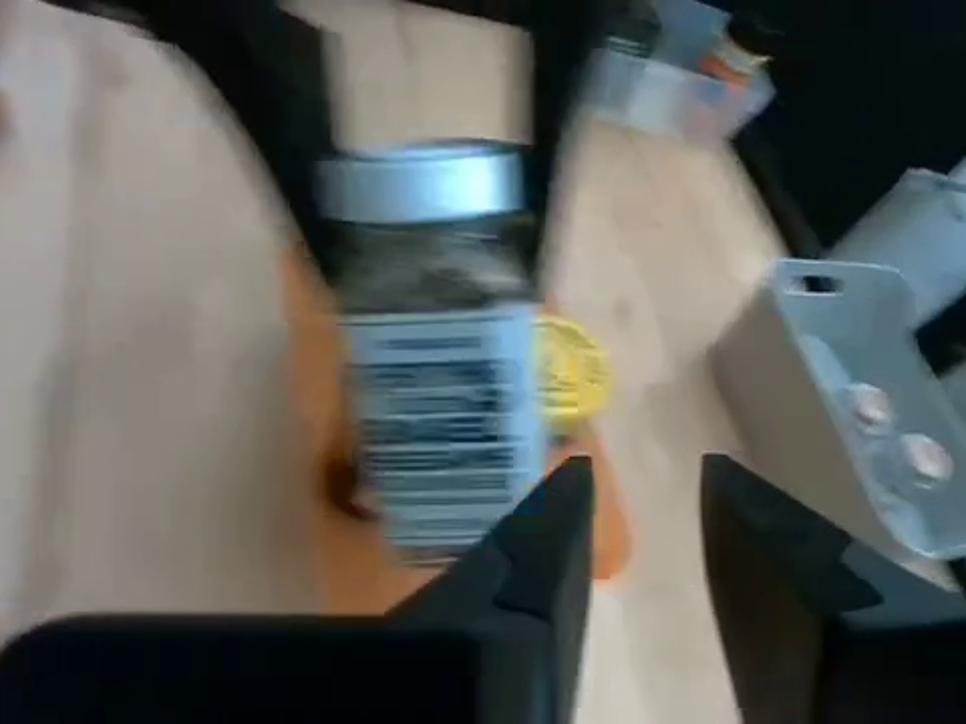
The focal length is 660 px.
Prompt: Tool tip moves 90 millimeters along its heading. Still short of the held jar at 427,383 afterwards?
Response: No.

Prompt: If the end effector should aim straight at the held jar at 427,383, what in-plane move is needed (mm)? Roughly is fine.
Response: 46 millimeters to the left and 0 millimeters up.

